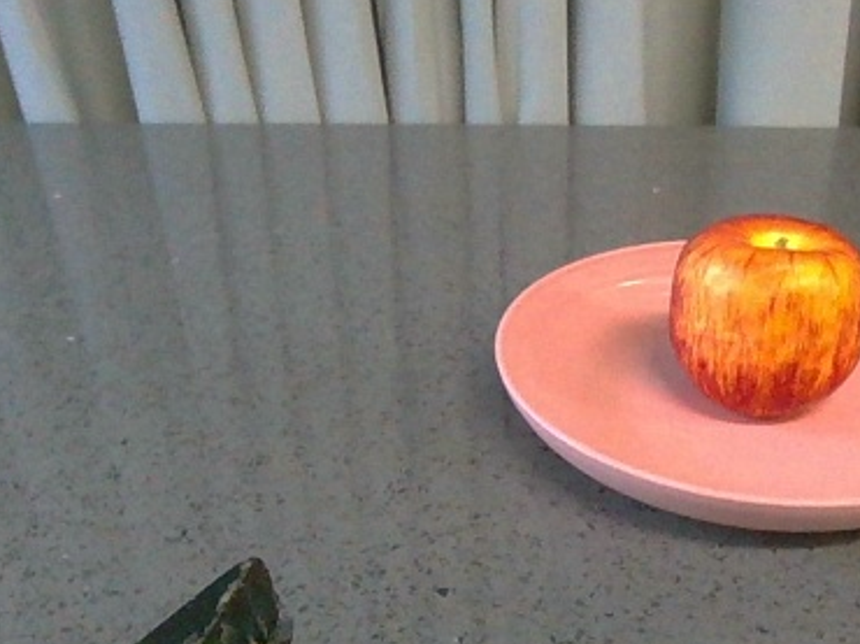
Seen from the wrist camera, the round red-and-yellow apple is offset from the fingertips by 0.056 m right.
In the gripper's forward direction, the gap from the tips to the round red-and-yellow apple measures 0.189 m.
